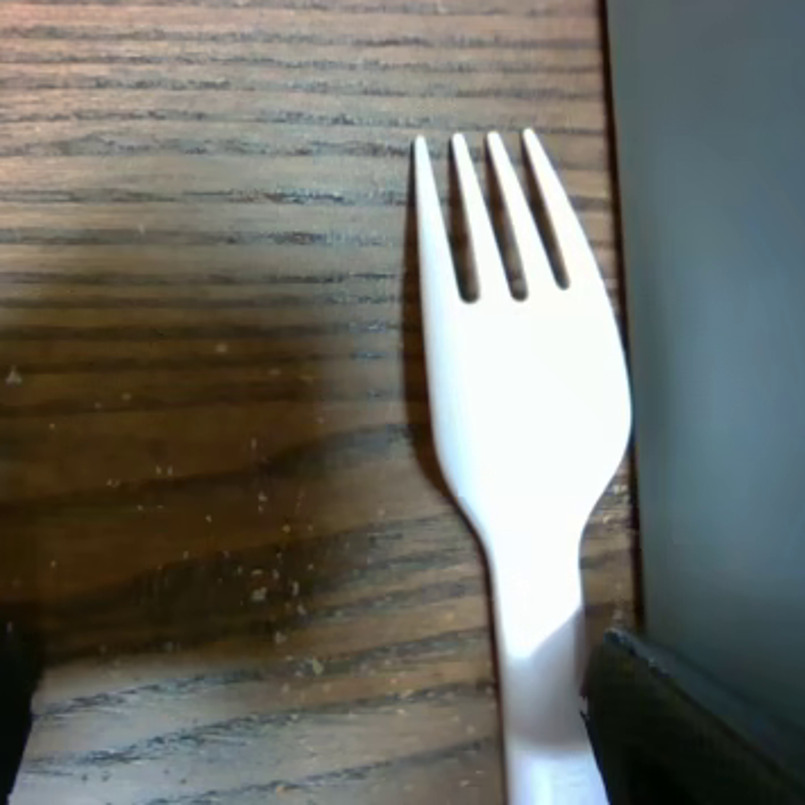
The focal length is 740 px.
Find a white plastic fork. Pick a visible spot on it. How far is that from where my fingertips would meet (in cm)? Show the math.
Where the fingertips would meet: pixel (304, 664), depth ≈ 9.5 cm
White plastic fork: pixel (522, 420), depth ≈ 10.0 cm
Forward = object depth - fingertip depth = 10.0 - 9.5 = 0.5 cm
Right of the fingertips ≈ 3.0 cm
Down from the fingertips ≈ -3.1 cm
Distance = √(forward² + right² + down²) = √(0.5² + 3.0² + (-3.1)²) = 4.3 cm
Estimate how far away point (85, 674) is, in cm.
9.8
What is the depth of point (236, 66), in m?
0.10
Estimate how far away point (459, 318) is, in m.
0.10
